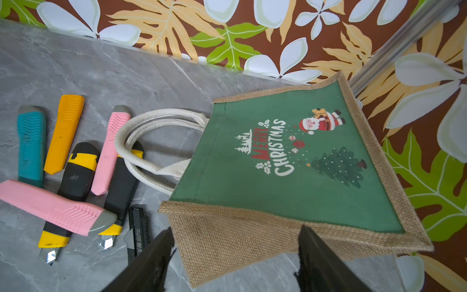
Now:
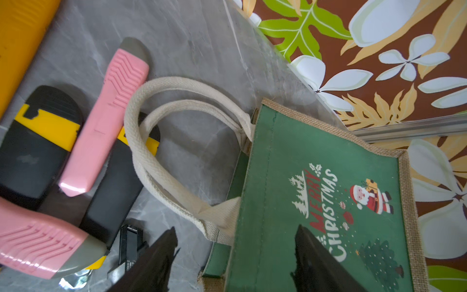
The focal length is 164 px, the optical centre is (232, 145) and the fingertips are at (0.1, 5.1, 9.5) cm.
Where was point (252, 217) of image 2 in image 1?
[196, 163]
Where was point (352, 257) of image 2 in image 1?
[301, 169]
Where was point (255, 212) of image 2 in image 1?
[200, 161]
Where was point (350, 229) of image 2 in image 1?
[300, 151]
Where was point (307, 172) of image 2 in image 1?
[255, 129]
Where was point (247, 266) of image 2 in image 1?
[187, 187]
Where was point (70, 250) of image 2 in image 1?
[95, 217]
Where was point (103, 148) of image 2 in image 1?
[110, 164]
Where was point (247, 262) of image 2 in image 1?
[188, 185]
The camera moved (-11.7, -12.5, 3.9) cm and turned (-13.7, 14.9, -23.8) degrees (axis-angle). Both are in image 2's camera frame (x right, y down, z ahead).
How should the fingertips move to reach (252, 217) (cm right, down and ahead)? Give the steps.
Match in image 1: (196, 163)
Lens distortion: small
Without the rotation = (196, 163) rotated by (13.7, -14.9, 23.8) degrees = (151, 97)
Shift in y = 97 - 217 = -120 px
Pixels from centre = 97 - 145 = -48 px
Depth = (focal length * move down - pixels from centre * move ahead) / shift = (164 * (-12.5) - (-48) * 3.9) / (-120) = (-2050 - (-187.2)) / (-120) = -1862.8 / (-120) = 15.5 cm
Right of the camera ≈ 1.9 cm
Down from the camera ≈ 6.3 cm
From the fingertips = (right, down, depth) - fingertips = (1.9, 6.3, 15.5) - (0.1, 5.1, 9.5) = (1.8, 1.2, 6.0) cm
Between the fingers? no
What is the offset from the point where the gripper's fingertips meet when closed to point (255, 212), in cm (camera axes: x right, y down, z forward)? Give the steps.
Match in image 1: (200, 161)
Lens distortion: small
Without the rotation = (200, 161) rotated by (13.7, -14.9, 23.8) degrees = (157, 97)
Shift in y = 97 - 212 = -115 px
Pixels from centre = 97 - 145 = -48 px
Depth = (focal length * move down - pixels from centre * move ahead) / shift = (164 * (-12.5) - (-48) * 3.9) / (-115) = (-2050 - (-187.2)) / (-115) = -1862.8 / (-115) = 16.2 cm
Right of the camera ≈ 2.2 cm
Down from the camera ≈ 6.1 cm
From the fingertips = (right, down, depth) - fingertips = (2.2, 6.1, 16.2) - (0.1, 5.1, 9.5) = (2.1, 1.0, 6.7) cm
Between the fingers? no
